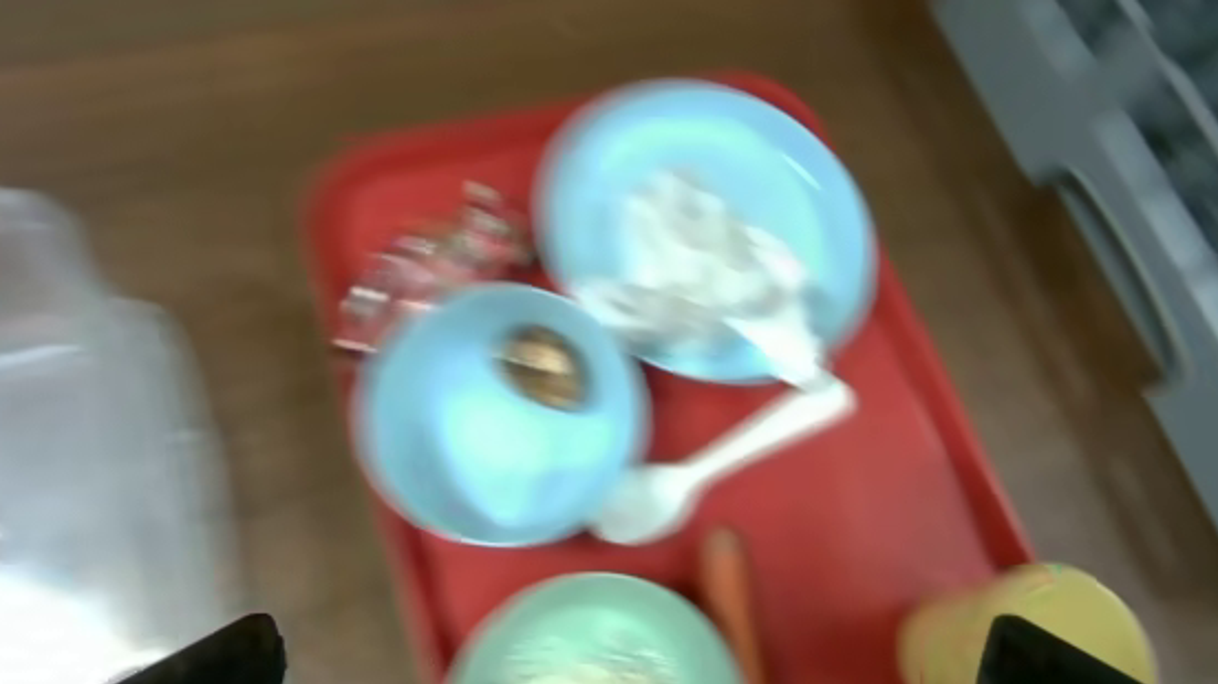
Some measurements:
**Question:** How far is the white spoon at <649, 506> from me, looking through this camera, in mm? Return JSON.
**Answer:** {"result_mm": 346}

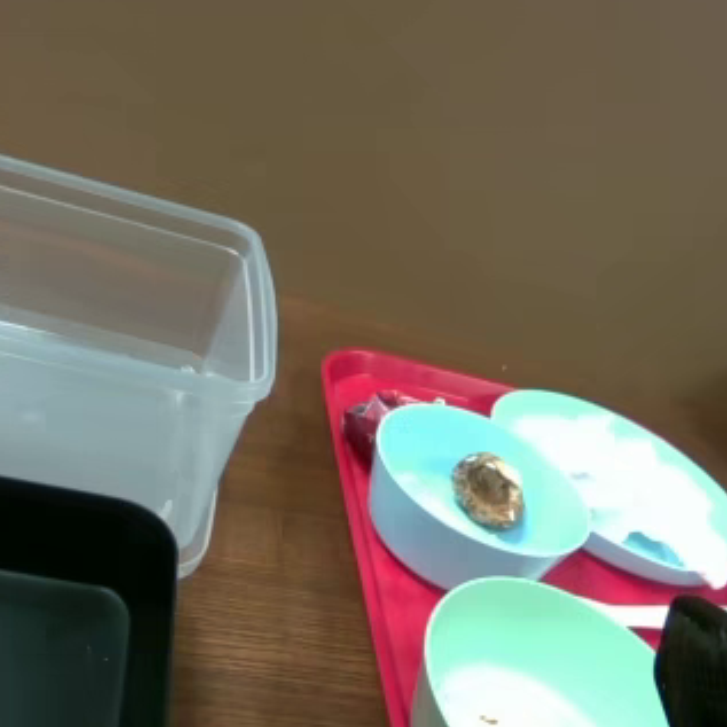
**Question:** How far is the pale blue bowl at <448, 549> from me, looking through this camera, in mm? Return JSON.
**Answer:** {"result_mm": 350}

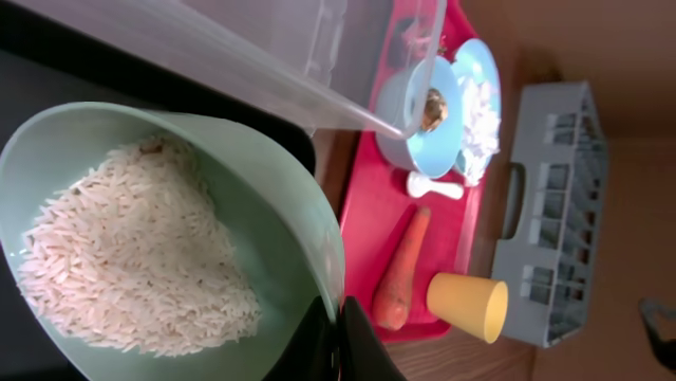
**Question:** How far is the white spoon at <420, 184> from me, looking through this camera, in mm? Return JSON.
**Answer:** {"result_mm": 395}

